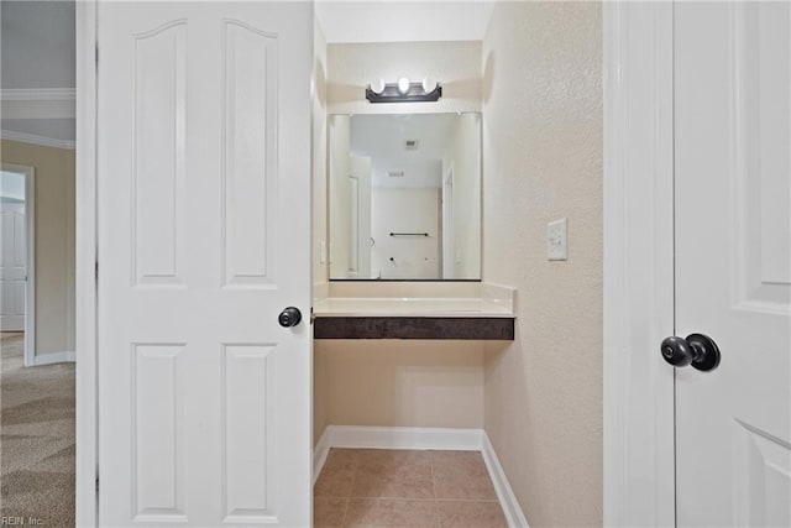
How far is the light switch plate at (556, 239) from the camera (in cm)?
103.7
